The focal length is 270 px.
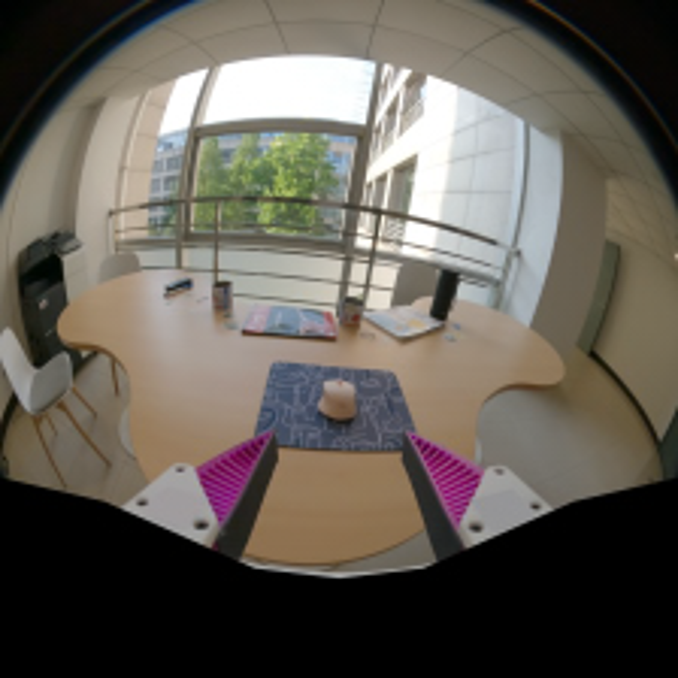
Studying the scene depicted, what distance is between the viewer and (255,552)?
9.44 inches

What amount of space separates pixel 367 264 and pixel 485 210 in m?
1.69

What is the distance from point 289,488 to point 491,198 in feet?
10.45

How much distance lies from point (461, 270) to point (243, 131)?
239.1 cm

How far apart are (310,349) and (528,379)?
2.354 ft

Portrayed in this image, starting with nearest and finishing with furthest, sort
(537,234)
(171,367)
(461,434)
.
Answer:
(461,434), (171,367), (537,234)

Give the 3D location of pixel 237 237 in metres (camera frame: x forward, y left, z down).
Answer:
(2.038, 0.872, -0.861)

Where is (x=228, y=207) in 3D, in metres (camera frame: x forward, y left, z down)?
(1.895, 0.935, -1.102)

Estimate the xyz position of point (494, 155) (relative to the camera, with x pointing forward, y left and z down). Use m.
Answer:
(2.070, -1.794, -2.104)

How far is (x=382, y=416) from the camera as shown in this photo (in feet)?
1.69

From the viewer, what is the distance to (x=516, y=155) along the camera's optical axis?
1.71 meters

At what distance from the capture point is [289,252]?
6.811ft

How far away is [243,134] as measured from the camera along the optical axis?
64.64 inches

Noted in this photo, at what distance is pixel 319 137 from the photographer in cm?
172.0

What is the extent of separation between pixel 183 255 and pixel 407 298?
6.531 feet

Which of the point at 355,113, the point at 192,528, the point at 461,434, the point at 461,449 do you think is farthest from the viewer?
the point at 355,113

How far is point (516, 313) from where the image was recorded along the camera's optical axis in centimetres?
208.3

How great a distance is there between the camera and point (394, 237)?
6.920 feet

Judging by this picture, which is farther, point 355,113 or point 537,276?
point 537,276

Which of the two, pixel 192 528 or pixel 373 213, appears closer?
pixel 192 528

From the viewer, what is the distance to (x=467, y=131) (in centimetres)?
249.8

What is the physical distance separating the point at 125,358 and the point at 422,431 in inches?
28.94

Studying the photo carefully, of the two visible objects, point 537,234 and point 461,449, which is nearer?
point 461,449
